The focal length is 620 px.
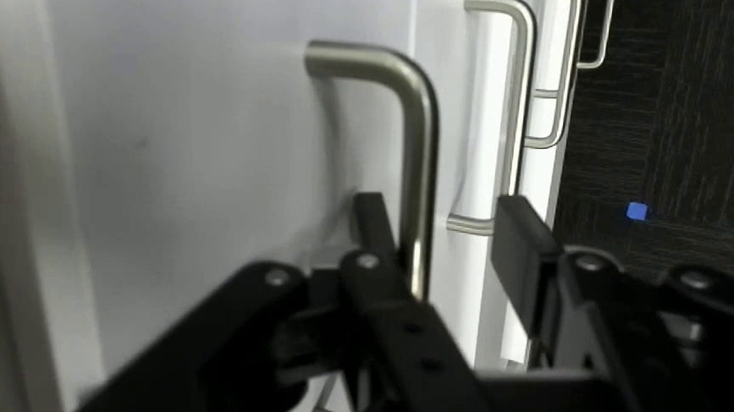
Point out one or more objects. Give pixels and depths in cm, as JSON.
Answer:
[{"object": "silver bar handle", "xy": [418, 154], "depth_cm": 13.1}]

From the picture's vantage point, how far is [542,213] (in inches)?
25.63

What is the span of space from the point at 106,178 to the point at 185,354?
3.1cm

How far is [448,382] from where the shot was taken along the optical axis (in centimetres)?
8.8

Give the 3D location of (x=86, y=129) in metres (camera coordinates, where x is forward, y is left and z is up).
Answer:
(0.080, 0.037, 0.010)

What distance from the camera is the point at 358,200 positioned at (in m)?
0.163

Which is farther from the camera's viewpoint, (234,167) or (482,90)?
(482,90)

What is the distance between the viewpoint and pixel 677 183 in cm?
85.0

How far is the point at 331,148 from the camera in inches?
6.03

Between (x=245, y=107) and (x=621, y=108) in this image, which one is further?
(x=621, y=108)

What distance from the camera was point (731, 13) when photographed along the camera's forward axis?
2.485 ft

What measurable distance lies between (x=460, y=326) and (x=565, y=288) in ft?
0.872

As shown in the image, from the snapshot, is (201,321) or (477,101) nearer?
(201,321)

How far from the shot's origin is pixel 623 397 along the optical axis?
0.288 ft

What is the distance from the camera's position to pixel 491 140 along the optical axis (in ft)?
1.044

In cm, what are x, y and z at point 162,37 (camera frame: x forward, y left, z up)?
(9.0, 3.1, 2.5)

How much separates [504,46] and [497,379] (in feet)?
0.833

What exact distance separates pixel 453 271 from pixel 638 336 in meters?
0.232
